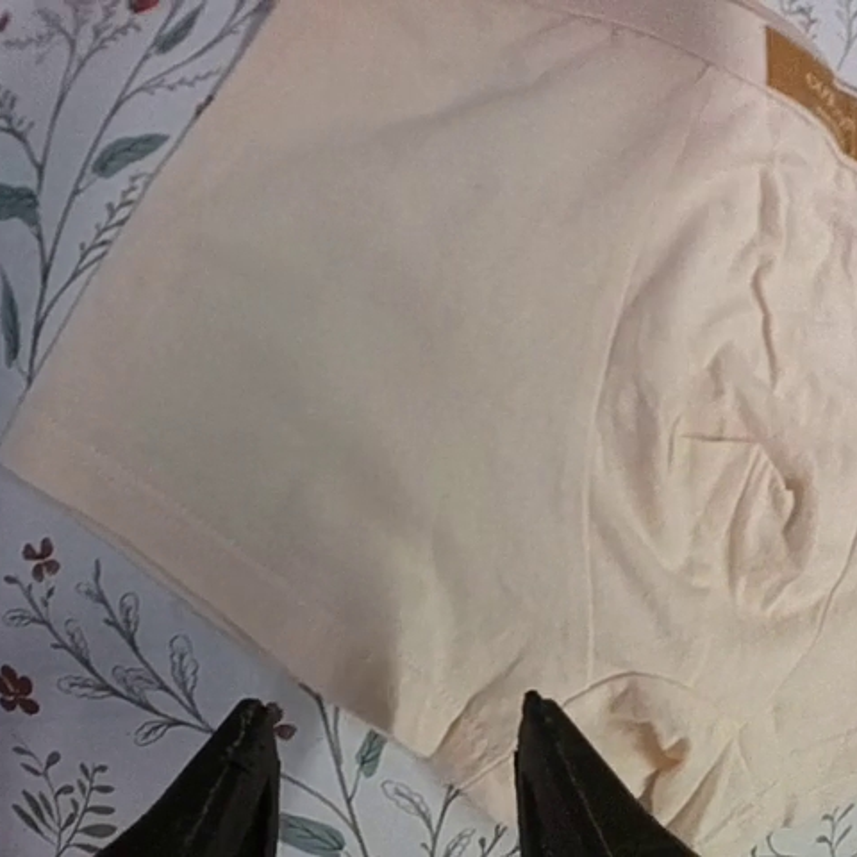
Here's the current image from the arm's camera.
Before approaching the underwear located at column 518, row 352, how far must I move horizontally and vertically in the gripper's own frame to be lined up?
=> Go 2.8 centimetres to the right and 4.1 centimetres up.
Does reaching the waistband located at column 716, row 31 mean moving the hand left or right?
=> Right, I think.
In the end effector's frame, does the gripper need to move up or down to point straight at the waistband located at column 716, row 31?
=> In the gripper's own frame, the vertical direction toward the waistband located at column 716, row 31 is up.
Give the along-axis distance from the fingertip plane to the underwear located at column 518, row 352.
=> Still 7.3 centimetres.
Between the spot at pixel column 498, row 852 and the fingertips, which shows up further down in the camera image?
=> The spot at pixel column 498, row 852 is further down in the camera image.
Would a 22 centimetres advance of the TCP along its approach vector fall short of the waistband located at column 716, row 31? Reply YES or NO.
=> NO
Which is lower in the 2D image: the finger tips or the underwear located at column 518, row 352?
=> In the 2D image, the finger tips appear lower than the underwear located at column 518, row 352.
